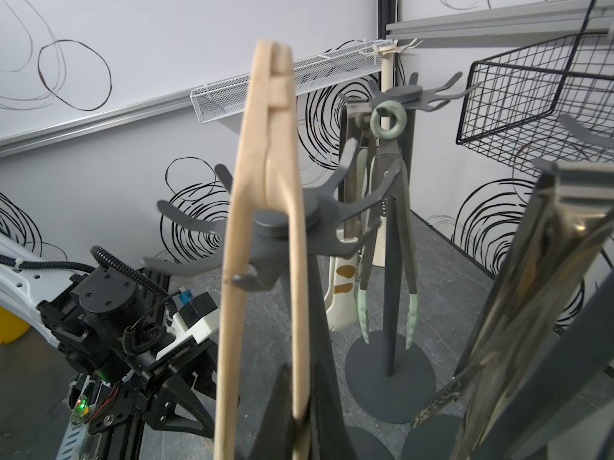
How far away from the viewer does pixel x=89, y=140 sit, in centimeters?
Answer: The camera is 56.3 centimeters from pixel x=89, y=140.
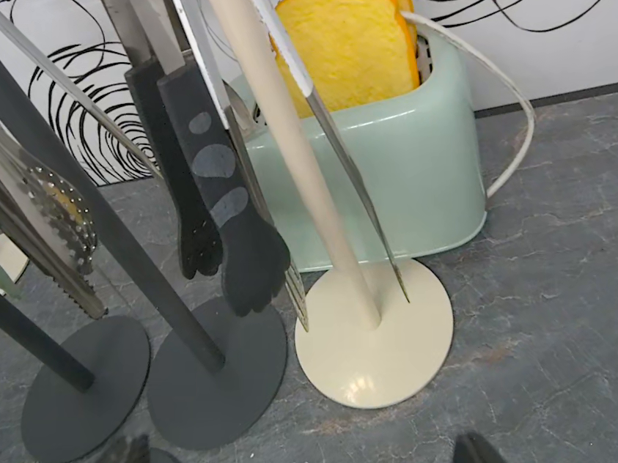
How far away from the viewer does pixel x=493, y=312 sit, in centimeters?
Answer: The camera is 41.7 centimeters from pixel x=493, y=312.
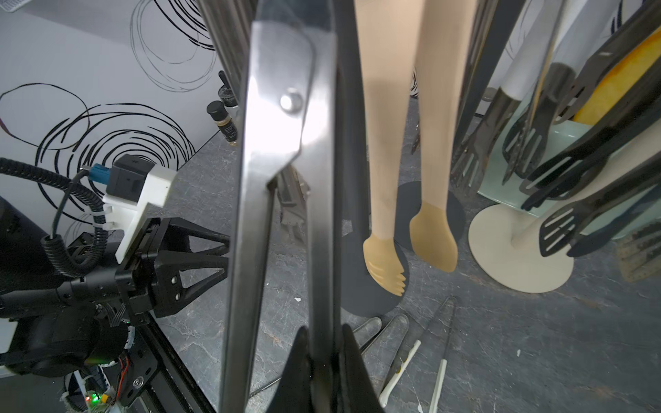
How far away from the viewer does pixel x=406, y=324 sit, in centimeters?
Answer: The camera is 35.2 centimeters from pixel x=406, y=324.
